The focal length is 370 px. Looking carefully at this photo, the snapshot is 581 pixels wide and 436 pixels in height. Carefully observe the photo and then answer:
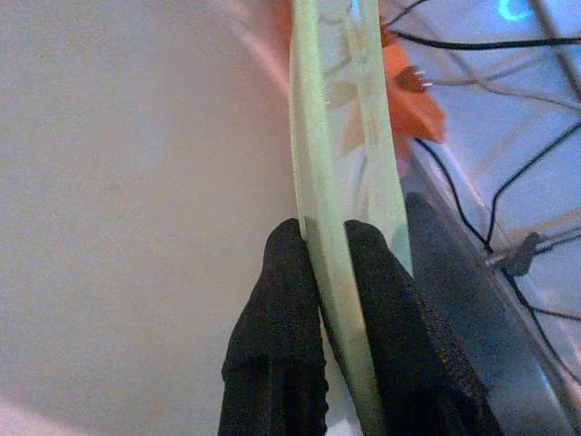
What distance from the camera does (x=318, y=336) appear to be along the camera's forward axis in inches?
2.53

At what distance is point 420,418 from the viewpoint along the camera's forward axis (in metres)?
0.057

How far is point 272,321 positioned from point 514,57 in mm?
506

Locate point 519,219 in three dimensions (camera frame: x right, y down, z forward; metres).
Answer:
(0.333, 0.000, 0.547)

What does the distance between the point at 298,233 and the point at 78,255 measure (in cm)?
8.7

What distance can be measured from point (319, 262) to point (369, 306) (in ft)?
0.045

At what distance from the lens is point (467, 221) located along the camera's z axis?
1.826 ft

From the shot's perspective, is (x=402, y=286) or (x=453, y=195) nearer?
(x=402, y=286)

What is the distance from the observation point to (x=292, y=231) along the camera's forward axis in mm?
83

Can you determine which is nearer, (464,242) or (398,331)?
(398,331)

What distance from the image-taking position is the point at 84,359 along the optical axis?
0.115 meters

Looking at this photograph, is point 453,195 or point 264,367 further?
point 453,195

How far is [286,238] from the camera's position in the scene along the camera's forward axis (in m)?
0.080

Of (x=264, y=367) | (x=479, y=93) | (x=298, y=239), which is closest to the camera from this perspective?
(x=264, y=367)

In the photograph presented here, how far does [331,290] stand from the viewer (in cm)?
7.0

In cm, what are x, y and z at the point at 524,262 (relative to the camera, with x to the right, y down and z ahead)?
(31.1, 5.8, 50.0)

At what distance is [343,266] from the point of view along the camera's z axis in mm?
72

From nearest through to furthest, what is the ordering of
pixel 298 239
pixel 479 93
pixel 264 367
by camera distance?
pixel 264 367 < pixel 298 239 < pixel 479 93

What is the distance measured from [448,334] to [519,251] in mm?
522

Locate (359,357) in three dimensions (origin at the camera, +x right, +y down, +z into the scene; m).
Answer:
(0.011, 0.024, 0.064)

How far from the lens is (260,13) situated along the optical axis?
28.7 cm
